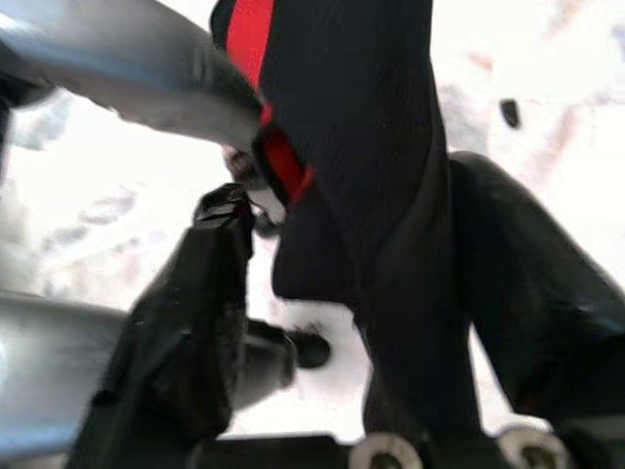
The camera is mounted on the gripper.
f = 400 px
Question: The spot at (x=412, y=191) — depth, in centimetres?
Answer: 6.8

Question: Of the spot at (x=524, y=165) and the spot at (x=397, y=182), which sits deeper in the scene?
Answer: spot at (x=524, y=165)

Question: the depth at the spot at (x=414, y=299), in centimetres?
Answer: 7.6

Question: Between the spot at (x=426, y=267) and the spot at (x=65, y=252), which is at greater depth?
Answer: spot at (x=65, y=252)

